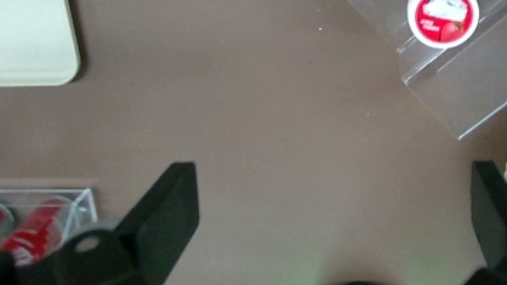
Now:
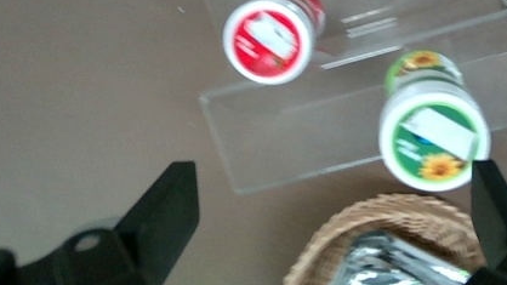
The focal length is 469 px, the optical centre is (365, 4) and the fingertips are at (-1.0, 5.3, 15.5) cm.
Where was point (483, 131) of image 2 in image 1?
out of view
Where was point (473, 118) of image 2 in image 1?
out of view
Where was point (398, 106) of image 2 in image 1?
out of view
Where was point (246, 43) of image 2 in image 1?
[429, 22]
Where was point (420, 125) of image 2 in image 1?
out of view
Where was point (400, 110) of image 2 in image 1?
out of view
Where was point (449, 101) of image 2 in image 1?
out of view
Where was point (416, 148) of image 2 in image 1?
out of view
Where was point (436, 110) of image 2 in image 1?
out of view
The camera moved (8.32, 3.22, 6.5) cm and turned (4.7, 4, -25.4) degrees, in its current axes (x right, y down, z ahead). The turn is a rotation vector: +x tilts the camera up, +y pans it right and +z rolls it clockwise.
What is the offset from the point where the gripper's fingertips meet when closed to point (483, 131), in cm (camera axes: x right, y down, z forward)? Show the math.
Same point in image 1: out of view, so can't triangulate
Depth ≈ 23.4 cm
Right of the camera = (x - centre x) · depth / focal length = (483 - 365) · 23.4 / 469 = 5.9 cm
Down from the camera = (y - centre y) · depth / focal length = (131 - 4) · 23.4 / 469 = 6.3 cm
Offset = (right, down, depth) - fingertips = (5.9, 6.3, 23.4) - (-1.0, 5.3, 15.5) = (6.9, 1.0, 7.9) cm
Would closing now pinch that exact spot? no
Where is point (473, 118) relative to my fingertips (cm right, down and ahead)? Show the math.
Same point in image 1: out of view, so can't triangulate
Depth ≈ 23.2 cm
Right of the camera = (x - centre x) · depth / focal length = (473 - 365) · 23.2 / 469 = 5.3 cm
Down from the camera = (y - centre y) · depth / focal length = (118 - 4) · 23.2 / 469 = 5.6 cm
Offset = (right, down, depth) - fingertips = (5.3, 5.6, 23.2) - (-1.0, 5.3, 15.5) = (6.3, 0.3, 7.7) cm
Would closing now pinch that exact spot? no
